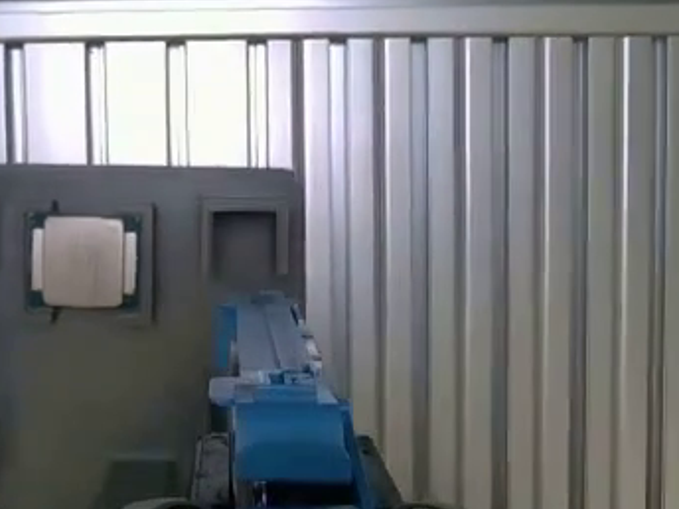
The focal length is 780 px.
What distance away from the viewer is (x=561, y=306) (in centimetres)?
40.6

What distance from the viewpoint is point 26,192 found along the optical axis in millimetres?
351

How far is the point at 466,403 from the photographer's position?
404mm

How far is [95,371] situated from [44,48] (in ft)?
0.520

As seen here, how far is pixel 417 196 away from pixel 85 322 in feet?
0.567

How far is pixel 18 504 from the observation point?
0.366 m

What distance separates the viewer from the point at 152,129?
366 millimetres

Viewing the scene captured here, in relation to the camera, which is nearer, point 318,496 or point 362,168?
point 318,496

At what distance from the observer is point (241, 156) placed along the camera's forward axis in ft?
1.226

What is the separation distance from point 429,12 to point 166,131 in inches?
5.52

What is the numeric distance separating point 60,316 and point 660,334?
0.300 meters

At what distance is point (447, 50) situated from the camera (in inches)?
15.20

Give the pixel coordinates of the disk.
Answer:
[277,409]

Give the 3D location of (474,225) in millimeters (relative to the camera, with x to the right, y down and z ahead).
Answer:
(65, -14, 396)

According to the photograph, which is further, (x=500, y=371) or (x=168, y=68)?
(x=500, y=371)

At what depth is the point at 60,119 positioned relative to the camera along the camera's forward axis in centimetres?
35.8

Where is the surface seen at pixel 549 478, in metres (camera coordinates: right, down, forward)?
(0.104, 0.112, 0.413)
